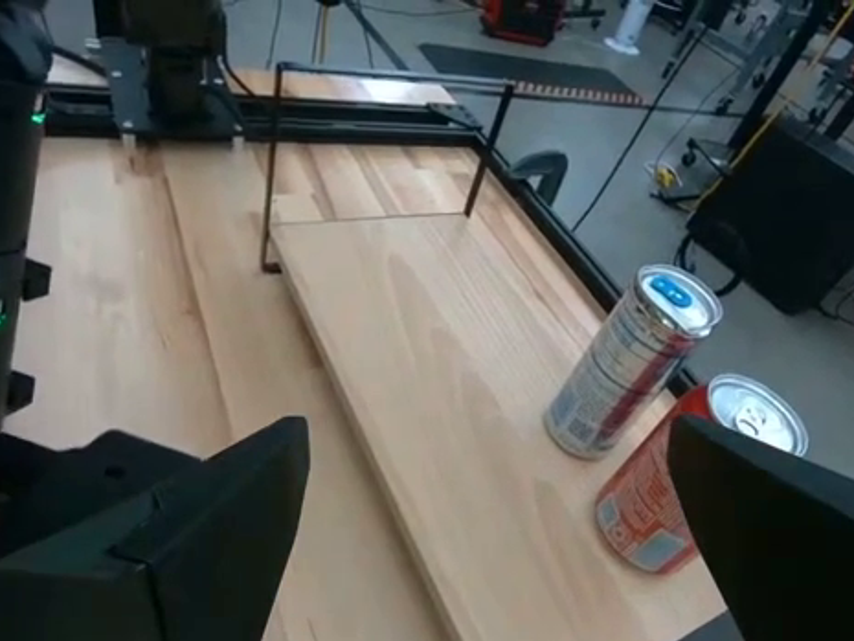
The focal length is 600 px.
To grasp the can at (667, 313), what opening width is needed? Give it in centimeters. 4.8
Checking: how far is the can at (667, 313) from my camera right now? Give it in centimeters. 32.4
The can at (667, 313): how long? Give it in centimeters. 14.2
